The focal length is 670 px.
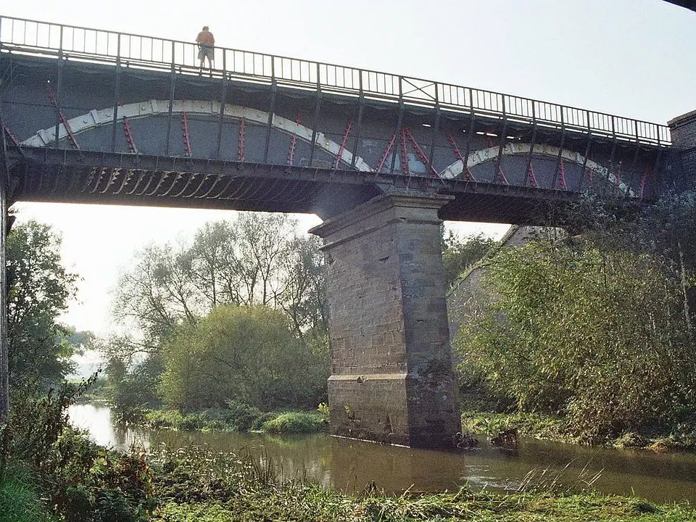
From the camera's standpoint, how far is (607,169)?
19366 mm

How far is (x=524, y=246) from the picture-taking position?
58.5 ft

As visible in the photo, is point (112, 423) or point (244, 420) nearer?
point (244, 420)

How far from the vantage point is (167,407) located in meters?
30.4

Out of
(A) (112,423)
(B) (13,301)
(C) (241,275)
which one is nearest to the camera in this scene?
(B) (13,301)

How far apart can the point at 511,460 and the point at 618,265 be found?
480 centimetres

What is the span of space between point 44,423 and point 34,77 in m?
8.52

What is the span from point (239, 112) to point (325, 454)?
25.8 ft

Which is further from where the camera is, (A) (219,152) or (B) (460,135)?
(B) (460,135)

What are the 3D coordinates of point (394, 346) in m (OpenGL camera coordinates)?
(1.05, -1.95, -15.25)

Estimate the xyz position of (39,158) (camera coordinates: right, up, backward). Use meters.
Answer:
(-5.95, 1.98, -12.77)

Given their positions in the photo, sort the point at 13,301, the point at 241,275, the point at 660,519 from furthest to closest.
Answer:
the point at 241,275, the point at 13,301, the point at 660,519

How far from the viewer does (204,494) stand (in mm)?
9045

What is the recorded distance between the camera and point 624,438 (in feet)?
46.1

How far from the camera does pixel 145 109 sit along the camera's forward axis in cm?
1402

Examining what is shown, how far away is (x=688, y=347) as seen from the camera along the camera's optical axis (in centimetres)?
1369

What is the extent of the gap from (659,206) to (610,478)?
28.9ft

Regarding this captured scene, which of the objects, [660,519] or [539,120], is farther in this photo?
[539,120]

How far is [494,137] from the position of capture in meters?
18.1

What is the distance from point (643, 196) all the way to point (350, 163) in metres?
10.0

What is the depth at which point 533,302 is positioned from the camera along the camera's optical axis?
16546 mm

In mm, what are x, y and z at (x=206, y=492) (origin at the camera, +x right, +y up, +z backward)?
(-1930, -3170, -9085)

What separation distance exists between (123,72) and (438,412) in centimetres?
972
